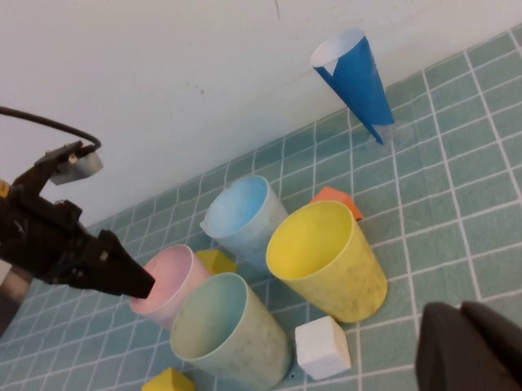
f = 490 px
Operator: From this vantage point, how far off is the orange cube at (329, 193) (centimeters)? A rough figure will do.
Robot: around 49 centimeters
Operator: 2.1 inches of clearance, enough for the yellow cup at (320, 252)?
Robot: nope
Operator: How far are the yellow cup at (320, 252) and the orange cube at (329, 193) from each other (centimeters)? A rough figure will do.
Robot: around 8 centimeters
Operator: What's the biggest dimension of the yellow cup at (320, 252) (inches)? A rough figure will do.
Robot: around 4 inches
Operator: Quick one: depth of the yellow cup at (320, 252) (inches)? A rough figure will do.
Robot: around 17 inches
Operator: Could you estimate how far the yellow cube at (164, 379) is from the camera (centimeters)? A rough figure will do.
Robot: around 45 centimeters
